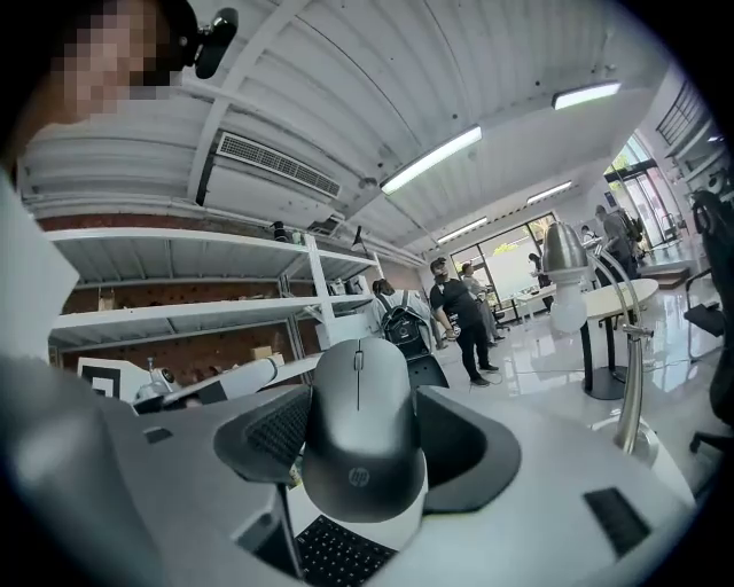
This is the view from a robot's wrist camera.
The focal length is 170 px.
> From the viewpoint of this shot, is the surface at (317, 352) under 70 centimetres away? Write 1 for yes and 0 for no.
0
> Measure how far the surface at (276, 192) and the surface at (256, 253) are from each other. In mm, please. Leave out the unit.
739
